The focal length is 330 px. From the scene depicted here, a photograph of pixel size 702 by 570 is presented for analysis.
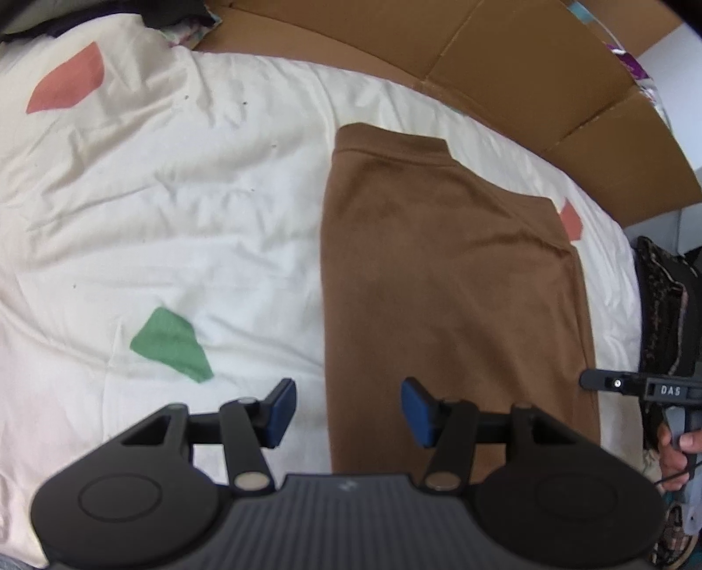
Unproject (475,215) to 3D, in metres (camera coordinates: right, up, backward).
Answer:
(0.110, 0.079, -0.254)

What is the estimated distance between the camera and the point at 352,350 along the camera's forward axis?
0.189 meters

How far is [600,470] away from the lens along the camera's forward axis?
0.048 metres

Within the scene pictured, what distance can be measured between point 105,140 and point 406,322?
0.850ft

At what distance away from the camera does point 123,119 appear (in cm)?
17.4

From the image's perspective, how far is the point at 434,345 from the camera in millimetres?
212

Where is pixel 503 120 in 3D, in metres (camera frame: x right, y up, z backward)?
(0.219, 0.262, -0.359)

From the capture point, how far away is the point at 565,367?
25.3cm

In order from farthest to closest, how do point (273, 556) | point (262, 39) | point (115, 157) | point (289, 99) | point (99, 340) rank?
point (262, 39)
point (289, 99)
point (115, 157)
point (99, 340)
point (273, 556)

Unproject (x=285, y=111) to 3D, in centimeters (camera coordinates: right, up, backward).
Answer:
(-5.0, 16.1, -22.8)

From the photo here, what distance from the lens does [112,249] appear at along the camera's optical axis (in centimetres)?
16.2

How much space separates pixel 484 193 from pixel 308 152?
15.6cm

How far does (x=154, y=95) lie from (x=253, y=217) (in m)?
0.147

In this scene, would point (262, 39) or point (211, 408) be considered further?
point (262, 39)

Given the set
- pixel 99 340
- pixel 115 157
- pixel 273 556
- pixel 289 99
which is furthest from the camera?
pixel 289 99

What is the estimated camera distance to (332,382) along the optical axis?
0.598 feet

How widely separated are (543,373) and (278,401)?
0.237 metres

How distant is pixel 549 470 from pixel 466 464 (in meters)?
0.020

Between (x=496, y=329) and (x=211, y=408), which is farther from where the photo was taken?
(x=496, y=329)

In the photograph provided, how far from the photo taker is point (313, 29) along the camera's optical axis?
0.301m

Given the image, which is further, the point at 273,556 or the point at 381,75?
the point at 381,75

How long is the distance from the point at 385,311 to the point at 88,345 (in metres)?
0.188

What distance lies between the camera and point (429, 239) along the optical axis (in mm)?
230
